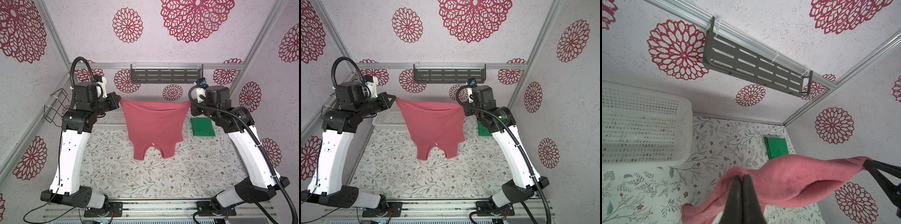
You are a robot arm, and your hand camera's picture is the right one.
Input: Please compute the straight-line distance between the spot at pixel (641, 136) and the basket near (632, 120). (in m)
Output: Approximately 0.073 metres.
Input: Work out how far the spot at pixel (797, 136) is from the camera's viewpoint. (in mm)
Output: The depth is 982 millimetres.
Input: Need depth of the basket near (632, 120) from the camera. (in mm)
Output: Around 457 millimetres.
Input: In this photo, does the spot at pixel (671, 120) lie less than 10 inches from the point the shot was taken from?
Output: no
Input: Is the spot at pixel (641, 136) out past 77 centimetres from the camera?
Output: no
